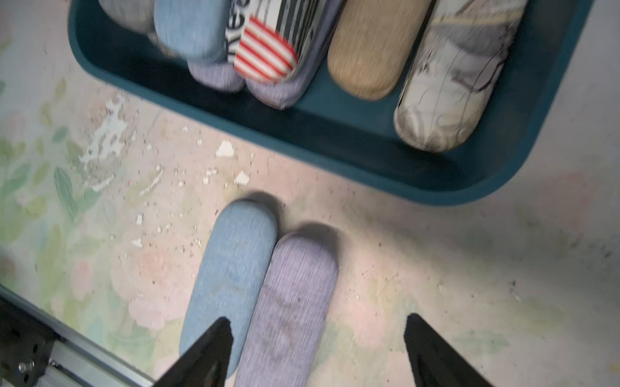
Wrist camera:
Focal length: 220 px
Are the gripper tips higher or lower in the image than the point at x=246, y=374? The gripper tips are higher in the image.
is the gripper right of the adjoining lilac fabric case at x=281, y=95 Yes.
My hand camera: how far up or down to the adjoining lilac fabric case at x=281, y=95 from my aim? Moving 77 mm up aligns it.
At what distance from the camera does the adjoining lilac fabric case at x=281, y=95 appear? 189 mm from the camera.
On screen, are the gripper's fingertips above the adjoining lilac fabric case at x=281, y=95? No.
